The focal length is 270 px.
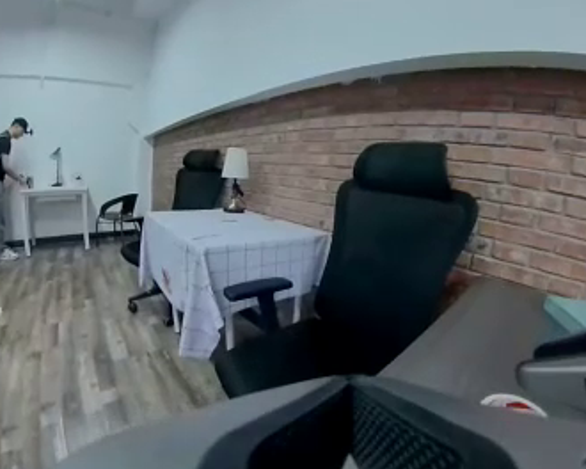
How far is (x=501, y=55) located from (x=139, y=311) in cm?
233.6

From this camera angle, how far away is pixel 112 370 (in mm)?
1194

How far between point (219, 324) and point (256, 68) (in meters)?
1.30

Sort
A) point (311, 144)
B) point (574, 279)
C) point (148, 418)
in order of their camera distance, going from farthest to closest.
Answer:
point (311, 144) > point (148, 418) > point (574, 279)

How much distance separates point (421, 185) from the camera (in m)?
0.75

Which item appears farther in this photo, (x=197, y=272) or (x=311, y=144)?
(x=311, y=144)

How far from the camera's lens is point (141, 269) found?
4.535 ft

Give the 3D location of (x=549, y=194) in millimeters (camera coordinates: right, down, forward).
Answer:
(725, -130, 552)

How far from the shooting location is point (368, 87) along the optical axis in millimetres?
1016

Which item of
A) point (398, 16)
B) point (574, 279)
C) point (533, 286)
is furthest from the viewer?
point (398, 16)

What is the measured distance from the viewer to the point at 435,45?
2.155 feet

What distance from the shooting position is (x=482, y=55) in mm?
576

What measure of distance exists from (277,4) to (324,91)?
599mm

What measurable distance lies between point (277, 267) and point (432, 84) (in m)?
0.89

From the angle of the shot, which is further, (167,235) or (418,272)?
(167,235)

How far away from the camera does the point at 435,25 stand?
25.39 inches

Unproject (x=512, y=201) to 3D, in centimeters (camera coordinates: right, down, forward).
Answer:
(65.3, -11.0, 64.0)

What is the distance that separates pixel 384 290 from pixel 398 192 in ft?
1.08

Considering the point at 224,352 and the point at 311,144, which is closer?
the point at 224,352

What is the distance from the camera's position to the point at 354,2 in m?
0.86

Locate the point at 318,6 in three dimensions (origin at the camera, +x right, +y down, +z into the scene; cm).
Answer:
(7.1, -102.1, 100.3)

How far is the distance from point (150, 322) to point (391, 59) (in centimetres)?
194.4

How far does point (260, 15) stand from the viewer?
1.34 m
